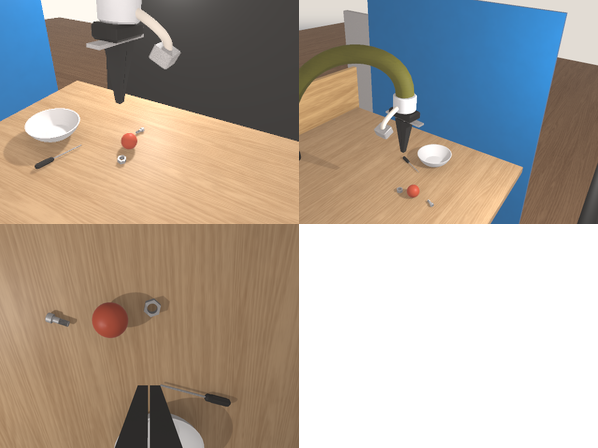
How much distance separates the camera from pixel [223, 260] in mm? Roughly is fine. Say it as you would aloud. two hundred forty-nine millimetres
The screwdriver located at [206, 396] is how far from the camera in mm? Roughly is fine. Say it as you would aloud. three hundred thirteen millimetres
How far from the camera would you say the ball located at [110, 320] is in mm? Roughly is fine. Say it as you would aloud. two hundred thirty-one millimetres
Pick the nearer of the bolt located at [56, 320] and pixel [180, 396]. the bolt located at [56, 320]
